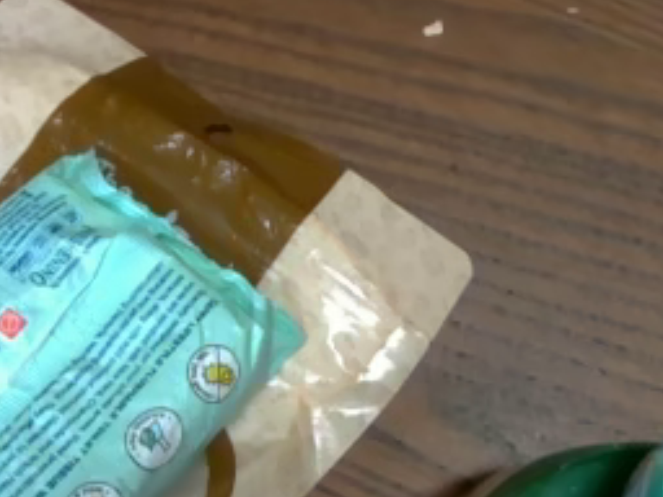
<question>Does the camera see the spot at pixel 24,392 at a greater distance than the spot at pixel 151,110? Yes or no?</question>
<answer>no</answer>
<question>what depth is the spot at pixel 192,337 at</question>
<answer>0.187 m</answer>
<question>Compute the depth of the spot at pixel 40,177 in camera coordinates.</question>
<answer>0.207 m</answer>
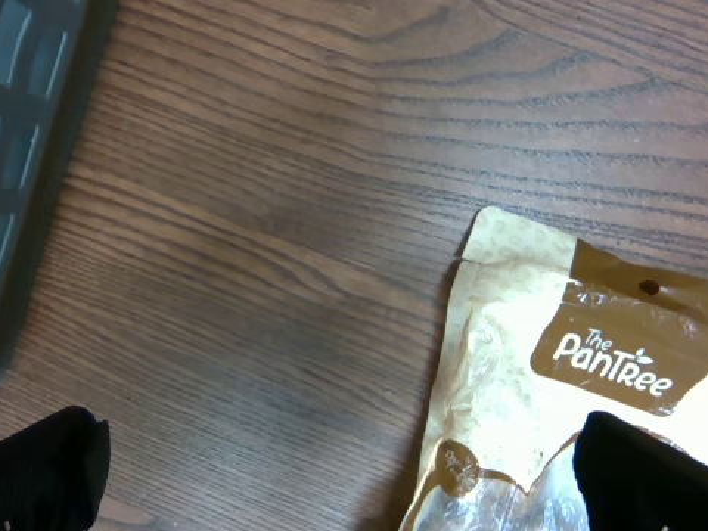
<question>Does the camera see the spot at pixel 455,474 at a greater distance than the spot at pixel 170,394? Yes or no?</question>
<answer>no</answer>
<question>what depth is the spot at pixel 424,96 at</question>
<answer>0.220 m</answer>
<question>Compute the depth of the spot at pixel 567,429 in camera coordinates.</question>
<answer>0.206 m</answer>
